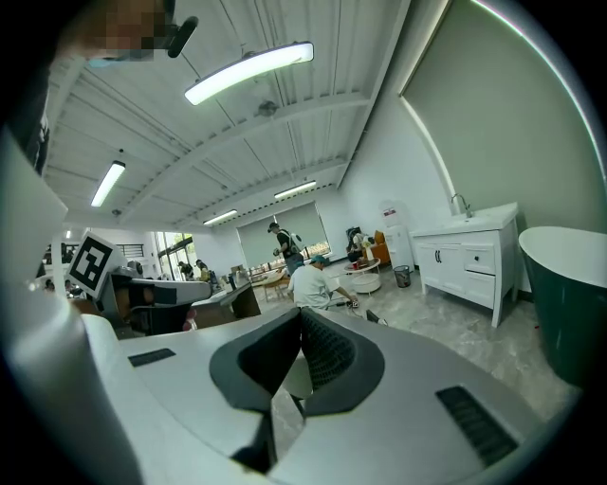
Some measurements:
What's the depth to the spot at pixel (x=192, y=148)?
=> 160 cm
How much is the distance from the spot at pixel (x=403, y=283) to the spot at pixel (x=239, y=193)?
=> 408 cm
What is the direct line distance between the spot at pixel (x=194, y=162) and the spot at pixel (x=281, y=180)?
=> 212 cm
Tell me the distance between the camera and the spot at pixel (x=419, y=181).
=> 154 cm
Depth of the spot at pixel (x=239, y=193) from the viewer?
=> 357 cm
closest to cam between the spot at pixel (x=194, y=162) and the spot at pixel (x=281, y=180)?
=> the spot at pixel (x=194, y=162)
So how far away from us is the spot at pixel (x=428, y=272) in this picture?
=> 125 cm
